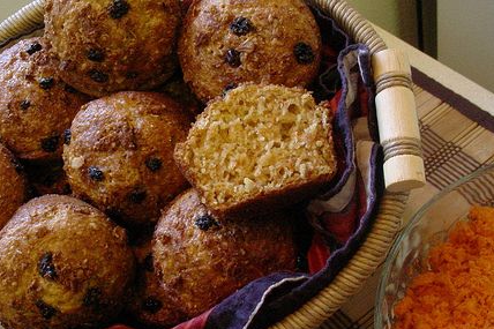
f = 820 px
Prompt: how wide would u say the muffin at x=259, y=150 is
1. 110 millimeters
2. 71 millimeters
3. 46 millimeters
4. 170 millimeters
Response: 2

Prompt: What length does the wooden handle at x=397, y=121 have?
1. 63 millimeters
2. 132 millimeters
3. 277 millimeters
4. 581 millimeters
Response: 1

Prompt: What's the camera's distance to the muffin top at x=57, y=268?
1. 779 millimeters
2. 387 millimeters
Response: 2

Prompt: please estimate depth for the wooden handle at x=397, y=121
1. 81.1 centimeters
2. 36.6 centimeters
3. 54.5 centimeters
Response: 2

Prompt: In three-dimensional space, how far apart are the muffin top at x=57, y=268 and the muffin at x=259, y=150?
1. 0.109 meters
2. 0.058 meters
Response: 1

